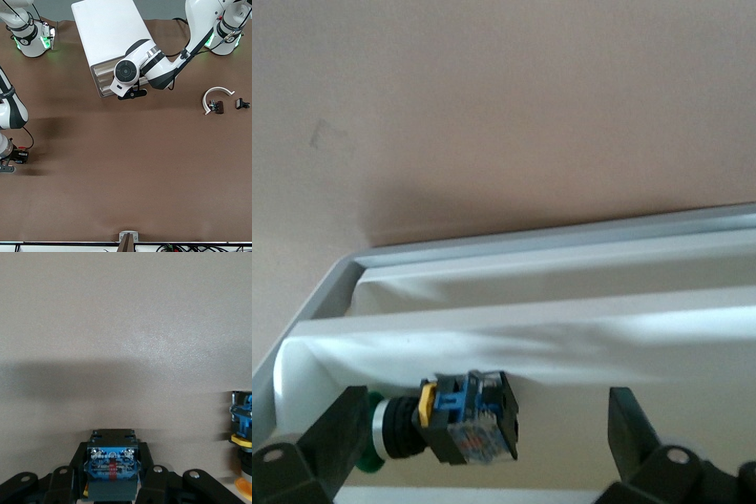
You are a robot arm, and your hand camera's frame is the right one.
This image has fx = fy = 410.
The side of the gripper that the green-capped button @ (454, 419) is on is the left.
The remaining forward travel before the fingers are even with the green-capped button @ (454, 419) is 2cm.
